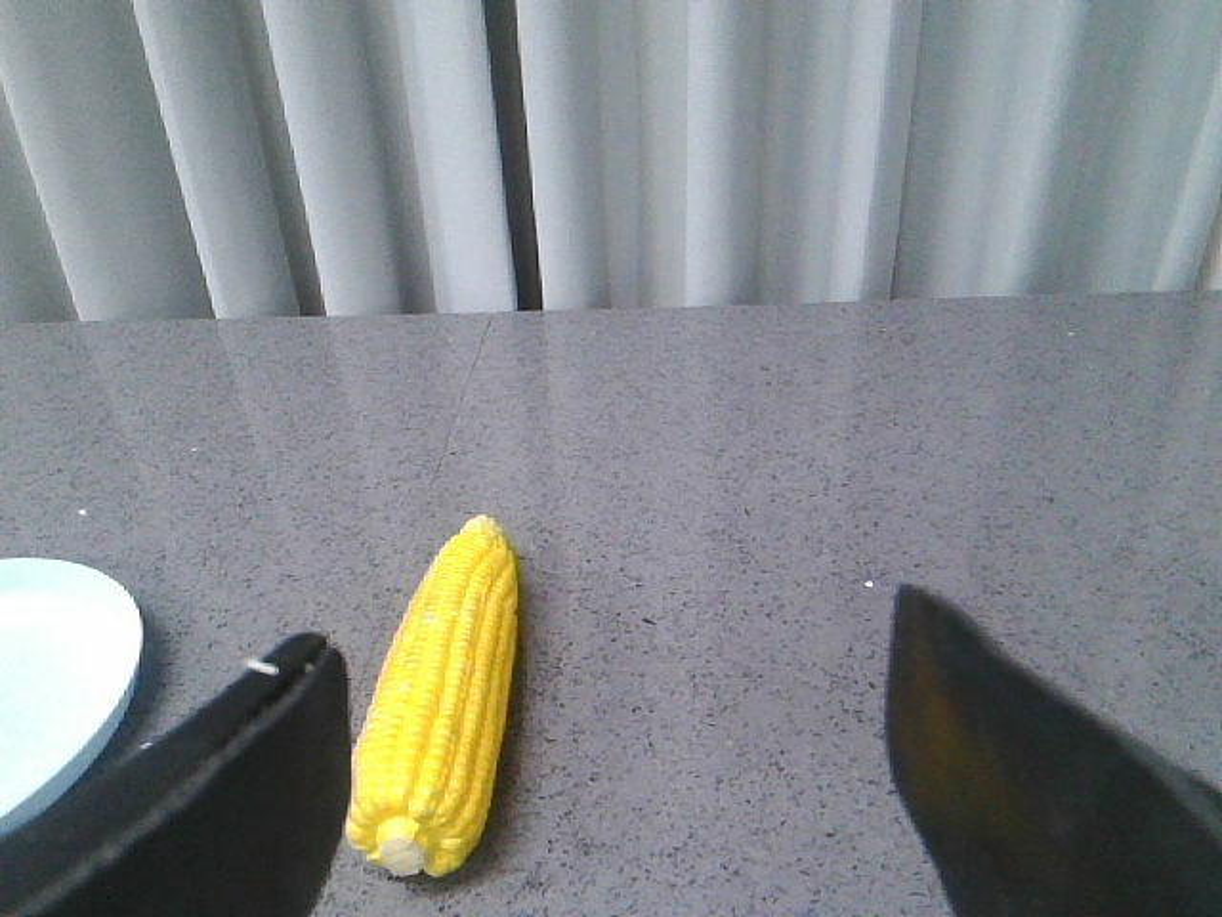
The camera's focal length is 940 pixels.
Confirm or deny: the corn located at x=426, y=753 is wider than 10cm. no
